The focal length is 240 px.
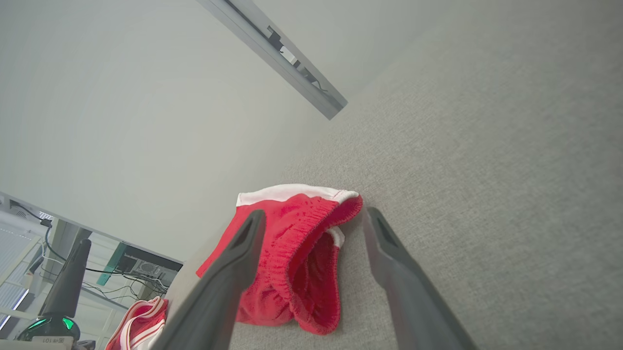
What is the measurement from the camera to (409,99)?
9.15 inches

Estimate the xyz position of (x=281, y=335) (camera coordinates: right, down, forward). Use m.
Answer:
(-0.025, 0.115, 0.194)

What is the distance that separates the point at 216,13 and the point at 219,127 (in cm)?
26.1

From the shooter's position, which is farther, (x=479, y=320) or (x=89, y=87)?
(x=89, y=87)

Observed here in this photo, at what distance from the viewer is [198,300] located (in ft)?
0.20

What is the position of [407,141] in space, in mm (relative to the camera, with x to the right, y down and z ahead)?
(81, -45, 202)

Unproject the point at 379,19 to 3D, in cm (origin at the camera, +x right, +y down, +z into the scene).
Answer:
(14.5, -37.6, 50.2)

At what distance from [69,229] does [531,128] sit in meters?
1.46

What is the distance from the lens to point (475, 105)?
0.17m

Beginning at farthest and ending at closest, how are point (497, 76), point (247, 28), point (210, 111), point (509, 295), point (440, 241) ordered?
point (210, 111) > point (247, 28) > point (497, 76) > point (440, 241) > point (509, 295)

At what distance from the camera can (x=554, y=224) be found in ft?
0.35

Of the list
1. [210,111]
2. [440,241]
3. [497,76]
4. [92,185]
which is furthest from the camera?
[92,185]

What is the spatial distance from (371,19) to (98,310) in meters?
2.58

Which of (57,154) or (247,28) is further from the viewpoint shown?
(57,154)

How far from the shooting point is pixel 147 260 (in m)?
1.55

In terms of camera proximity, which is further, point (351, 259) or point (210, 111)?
point (210, 111)

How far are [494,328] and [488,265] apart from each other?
0.03 metres

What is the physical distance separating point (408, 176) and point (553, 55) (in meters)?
0.12

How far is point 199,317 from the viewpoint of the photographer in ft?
0.19

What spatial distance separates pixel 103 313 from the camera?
1842 millimetres

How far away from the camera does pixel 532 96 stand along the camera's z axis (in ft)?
0.47

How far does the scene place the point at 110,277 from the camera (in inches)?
53.89

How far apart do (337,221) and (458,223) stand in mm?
75
